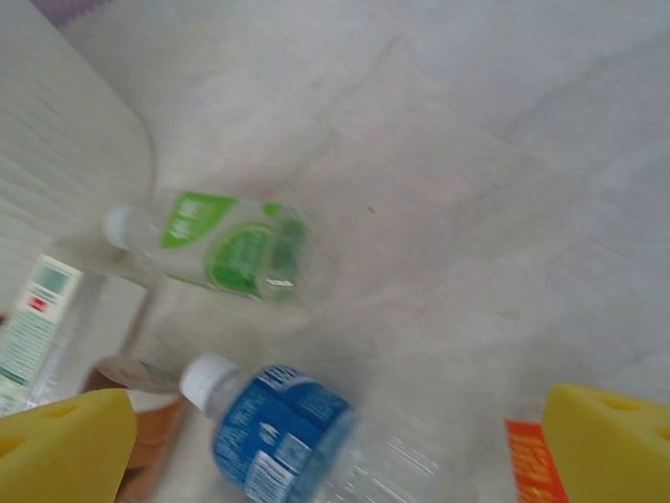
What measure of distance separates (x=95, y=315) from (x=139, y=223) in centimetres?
6.6

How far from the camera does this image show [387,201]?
0.28m

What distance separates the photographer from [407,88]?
309mm

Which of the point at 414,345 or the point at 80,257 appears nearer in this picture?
the point at 414,345

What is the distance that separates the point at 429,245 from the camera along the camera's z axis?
0.863 ft

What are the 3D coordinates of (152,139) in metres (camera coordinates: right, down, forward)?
(-0.159, -0.101, 0.366)

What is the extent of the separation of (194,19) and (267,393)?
1.258 feet

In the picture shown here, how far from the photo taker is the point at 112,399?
8.5cm

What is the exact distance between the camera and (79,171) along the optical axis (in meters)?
0.27

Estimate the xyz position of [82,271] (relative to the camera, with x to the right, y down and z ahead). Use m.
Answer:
(-0.150, 0.012, 0.248)

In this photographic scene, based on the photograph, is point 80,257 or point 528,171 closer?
point 528,171

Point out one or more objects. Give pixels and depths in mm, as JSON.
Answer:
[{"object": "blue-labelled bottle", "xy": [278, 423], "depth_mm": 188}, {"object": "green-labelled bottle", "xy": [226, 246], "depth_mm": 236}]

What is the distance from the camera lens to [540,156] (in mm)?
263

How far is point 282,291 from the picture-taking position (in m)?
0.23

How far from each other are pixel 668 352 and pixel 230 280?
234 mm

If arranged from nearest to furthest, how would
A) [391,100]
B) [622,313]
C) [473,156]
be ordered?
1. [622,313]
2. [473,156]
3. [391,100]

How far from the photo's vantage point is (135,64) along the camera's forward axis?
0.41m

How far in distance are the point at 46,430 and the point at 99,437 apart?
0.042ft
